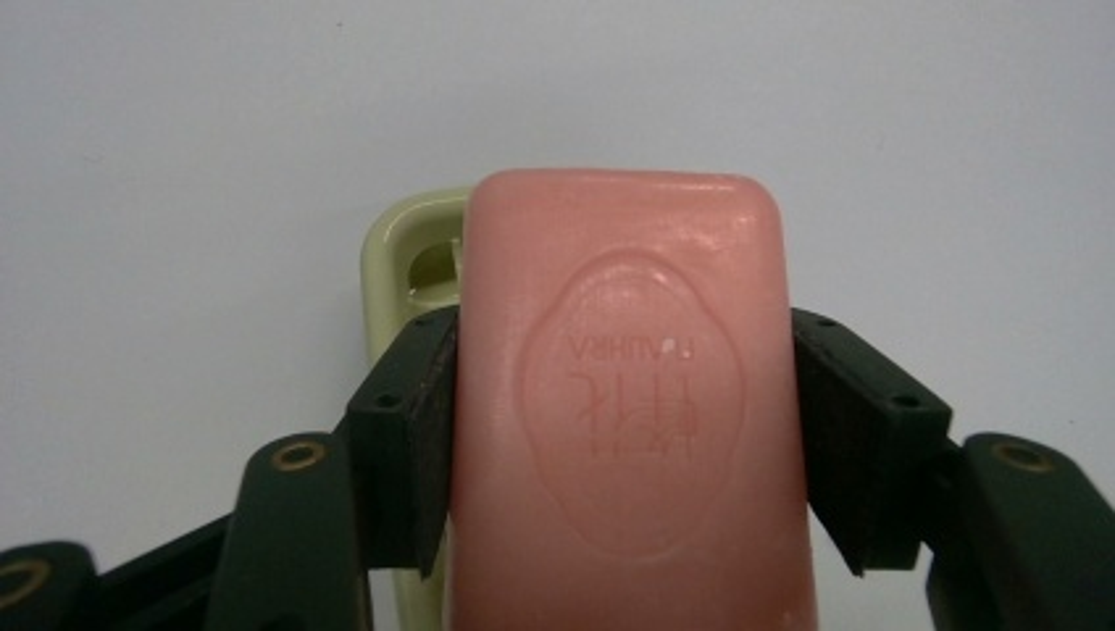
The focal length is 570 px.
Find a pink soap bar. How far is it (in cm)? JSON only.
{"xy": [629, 506], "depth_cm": 7.6}
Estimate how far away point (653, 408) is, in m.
0.078
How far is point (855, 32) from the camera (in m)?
0.237
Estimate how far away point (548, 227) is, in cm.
8.4
